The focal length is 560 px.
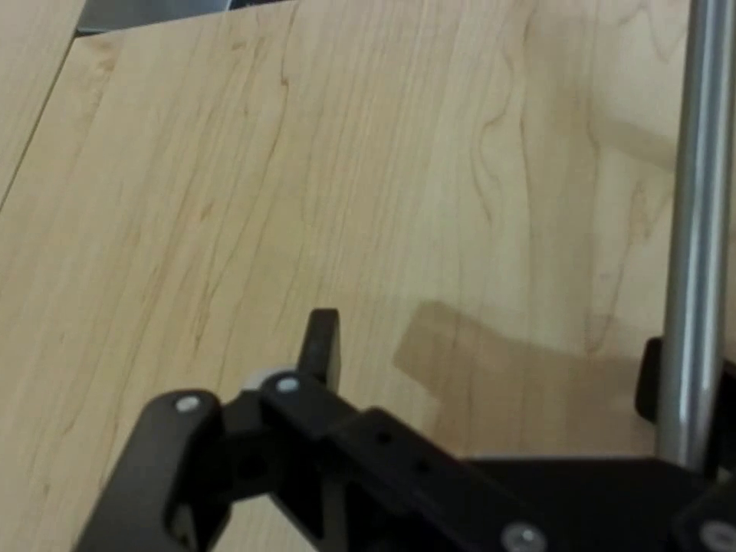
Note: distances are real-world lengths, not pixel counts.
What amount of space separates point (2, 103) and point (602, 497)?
0.38 m

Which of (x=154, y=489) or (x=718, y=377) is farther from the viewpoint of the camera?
(x=718, y=377)

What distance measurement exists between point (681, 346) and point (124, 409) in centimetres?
23.0

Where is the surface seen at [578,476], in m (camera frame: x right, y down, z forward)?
(0.035, 0.033, 0.091)

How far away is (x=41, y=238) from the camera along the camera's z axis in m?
0.30

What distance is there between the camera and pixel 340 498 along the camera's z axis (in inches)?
3.80

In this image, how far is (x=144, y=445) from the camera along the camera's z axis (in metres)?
0.10

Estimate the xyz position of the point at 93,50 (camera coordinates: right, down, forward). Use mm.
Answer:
(-162, -133, 338)

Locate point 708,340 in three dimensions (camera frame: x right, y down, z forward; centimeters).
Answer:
(8.1, 1.5, 13.1)

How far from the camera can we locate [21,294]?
29.6 centimetres

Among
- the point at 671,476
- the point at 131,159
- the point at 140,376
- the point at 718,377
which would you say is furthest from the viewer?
the point at 131,159

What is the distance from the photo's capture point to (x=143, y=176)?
0.30 meters

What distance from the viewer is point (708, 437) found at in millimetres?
126

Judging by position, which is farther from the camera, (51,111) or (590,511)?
(51,111)

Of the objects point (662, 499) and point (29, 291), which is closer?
point (662, 499)

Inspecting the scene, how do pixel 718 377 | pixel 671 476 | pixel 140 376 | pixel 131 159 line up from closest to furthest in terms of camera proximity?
pixel 671 476 → pixel 718 377 → pixel 140 376 → pixel 131 159

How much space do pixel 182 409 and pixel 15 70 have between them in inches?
13.18

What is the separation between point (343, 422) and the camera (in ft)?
0.32

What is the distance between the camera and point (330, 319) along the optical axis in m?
0.15

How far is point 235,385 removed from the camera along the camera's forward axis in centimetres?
24.2

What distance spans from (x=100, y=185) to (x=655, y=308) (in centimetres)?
27.4

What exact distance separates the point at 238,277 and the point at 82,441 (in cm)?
10.4
